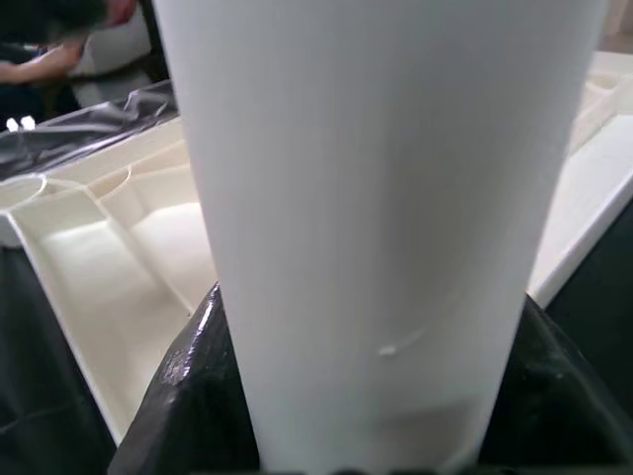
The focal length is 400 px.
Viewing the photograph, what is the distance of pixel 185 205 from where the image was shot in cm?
27.6

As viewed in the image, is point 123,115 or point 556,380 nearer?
point 556,380

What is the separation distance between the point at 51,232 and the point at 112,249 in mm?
52

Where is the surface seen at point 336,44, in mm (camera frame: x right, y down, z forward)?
(2, -20, 42)

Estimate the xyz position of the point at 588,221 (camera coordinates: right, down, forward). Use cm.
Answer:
(13.7, -0.6, 19.9)

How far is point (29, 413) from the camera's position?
0.538ft

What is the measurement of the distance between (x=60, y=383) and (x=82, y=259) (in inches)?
3.14

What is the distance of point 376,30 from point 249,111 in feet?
0.055

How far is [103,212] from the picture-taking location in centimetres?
26.3

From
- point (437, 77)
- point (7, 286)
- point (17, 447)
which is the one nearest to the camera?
point (437, 77)

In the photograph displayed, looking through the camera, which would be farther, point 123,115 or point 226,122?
point 123,115

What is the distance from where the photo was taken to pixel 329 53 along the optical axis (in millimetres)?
42

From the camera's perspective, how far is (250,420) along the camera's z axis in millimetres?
61

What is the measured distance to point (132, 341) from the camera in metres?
0.177

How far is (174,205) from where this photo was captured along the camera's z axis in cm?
27.7

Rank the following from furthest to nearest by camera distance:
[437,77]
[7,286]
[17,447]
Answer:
[7,286], [17,447], [437,77]

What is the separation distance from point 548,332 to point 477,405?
0.055ft

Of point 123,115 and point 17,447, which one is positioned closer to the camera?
point 17,447

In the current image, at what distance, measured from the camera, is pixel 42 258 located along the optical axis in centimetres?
22.9

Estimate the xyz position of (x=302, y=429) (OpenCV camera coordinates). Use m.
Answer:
(-0.002, 0.028, 0.057)

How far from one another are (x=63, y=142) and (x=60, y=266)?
0.253 m

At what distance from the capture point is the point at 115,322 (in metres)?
0.187

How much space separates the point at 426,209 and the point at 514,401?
35mm
